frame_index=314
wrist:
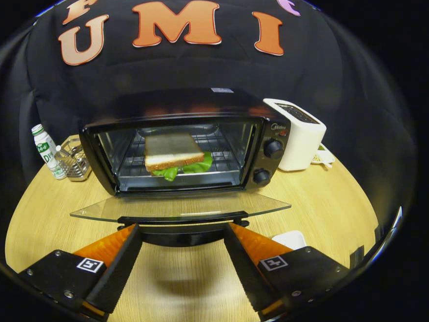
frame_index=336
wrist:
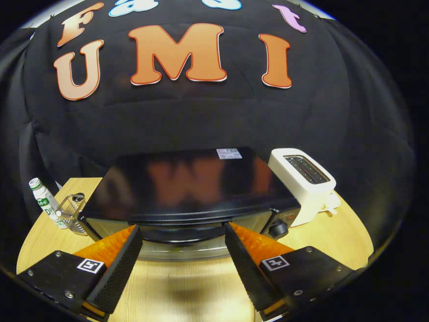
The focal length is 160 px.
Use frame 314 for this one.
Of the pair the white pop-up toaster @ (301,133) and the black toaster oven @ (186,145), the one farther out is the white pop-up toaster.
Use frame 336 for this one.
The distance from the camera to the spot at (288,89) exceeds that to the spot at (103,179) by three hundred sixty-one millimetres.
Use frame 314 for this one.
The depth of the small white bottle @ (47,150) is two hundred thirty-six millimetres.
